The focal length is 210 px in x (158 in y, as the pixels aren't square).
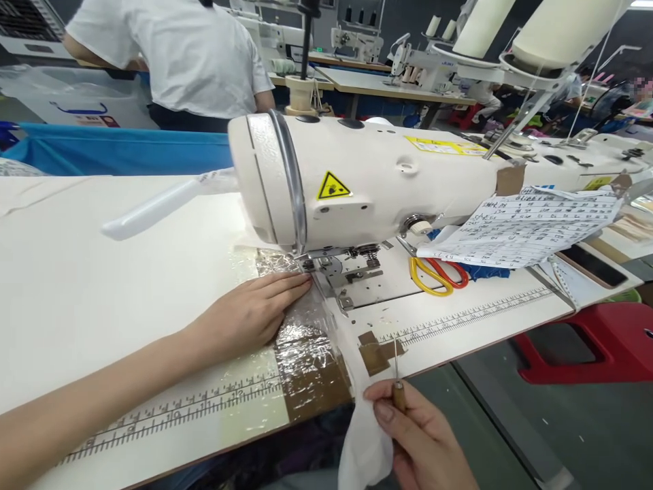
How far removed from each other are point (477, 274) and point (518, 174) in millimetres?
254

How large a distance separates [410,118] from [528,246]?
1.877 meters

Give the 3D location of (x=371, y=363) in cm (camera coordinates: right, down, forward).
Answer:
(5.3, 18.0, 24.0)

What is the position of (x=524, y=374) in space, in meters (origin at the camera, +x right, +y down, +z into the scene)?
(0.890, 0.773, 0.836)

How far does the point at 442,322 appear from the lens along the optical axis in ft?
0.908

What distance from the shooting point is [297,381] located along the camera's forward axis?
0.232 metres

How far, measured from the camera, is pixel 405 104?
167.6 centimetres

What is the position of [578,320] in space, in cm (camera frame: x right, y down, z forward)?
(92.7, 37.2, 65.6)

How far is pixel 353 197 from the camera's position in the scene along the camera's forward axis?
5.05 inches

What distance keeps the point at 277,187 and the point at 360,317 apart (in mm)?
243

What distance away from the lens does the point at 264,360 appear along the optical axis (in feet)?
0.811

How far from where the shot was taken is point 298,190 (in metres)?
0.121

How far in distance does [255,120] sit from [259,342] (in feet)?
0.796

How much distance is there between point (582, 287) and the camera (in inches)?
12.59

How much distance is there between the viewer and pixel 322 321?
0.268 metres

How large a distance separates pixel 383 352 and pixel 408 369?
1.36 inches

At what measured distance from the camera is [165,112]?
0.905 metres

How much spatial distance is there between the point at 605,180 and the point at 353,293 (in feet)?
1.069
